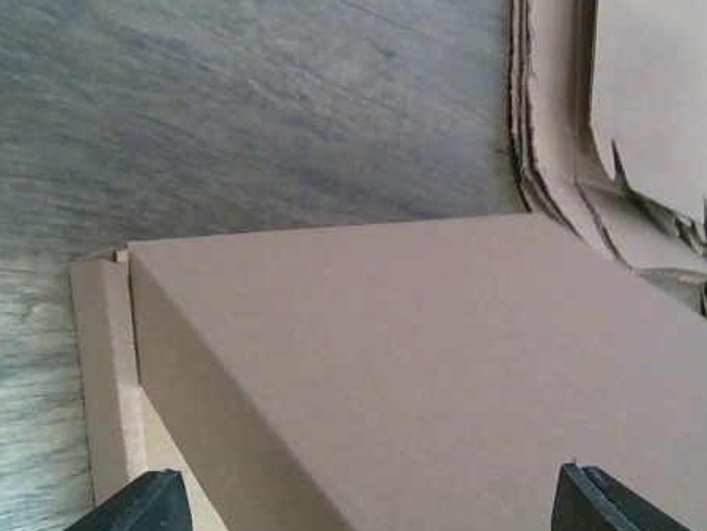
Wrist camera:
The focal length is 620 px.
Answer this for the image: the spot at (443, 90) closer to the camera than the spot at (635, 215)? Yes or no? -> yes
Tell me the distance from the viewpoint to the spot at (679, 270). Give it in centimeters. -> 38.7
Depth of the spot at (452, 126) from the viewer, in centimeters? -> 28.9
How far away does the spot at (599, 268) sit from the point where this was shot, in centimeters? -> 23.7
